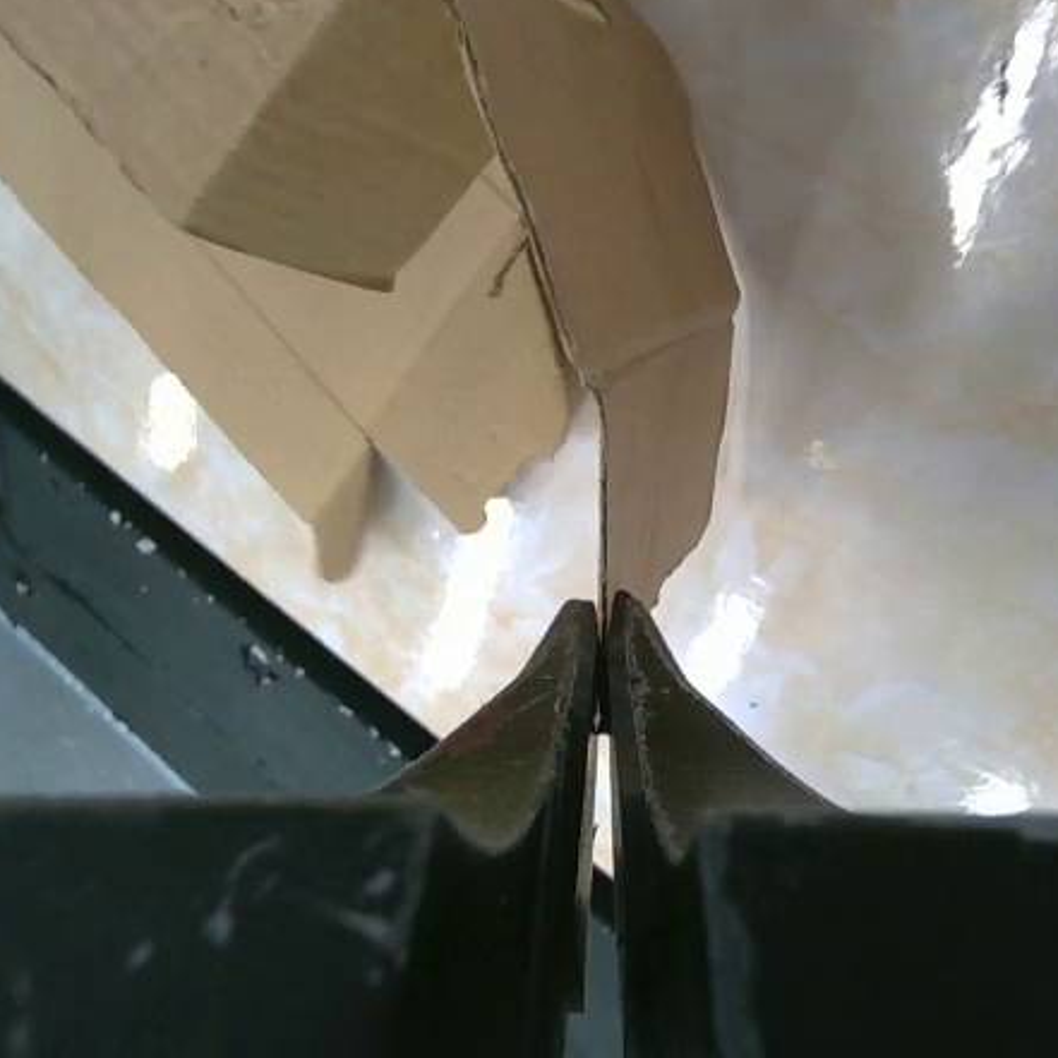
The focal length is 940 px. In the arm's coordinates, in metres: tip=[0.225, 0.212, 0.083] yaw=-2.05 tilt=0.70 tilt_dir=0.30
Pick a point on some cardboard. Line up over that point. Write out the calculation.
Cardboard: pixel (229, 25)
Spot straight below the gripper: (683, 553)
Gap right in the image ≈ -0.036 m
Gap up in the image ≈ 0.084 m
Image right, in the arm's axes = (cos(yaw), sin(yaw)) = (cos(-2.05), sin(-2.05)) = (-0.461, -0.887)
Image up, in the arm's axes = (-sin(yaw), cos(yaw)) = (0.887, -0.461)
Move = gap right × image right + gap up × image up = -0.036 × (-0.461, -0.887) + 0.084 × (0.887, -0.461) = (0.091, -0.007) m
Goal = tip + move = (0.225, 0.212) + (0.091, -0.007) = (0.316, 0.205) m
Distance to move = √(0.091² + (-0.007)²) = 0.091 m
Already lined up (within 0.02 m)? 0.091 ≥ 0.02, so no
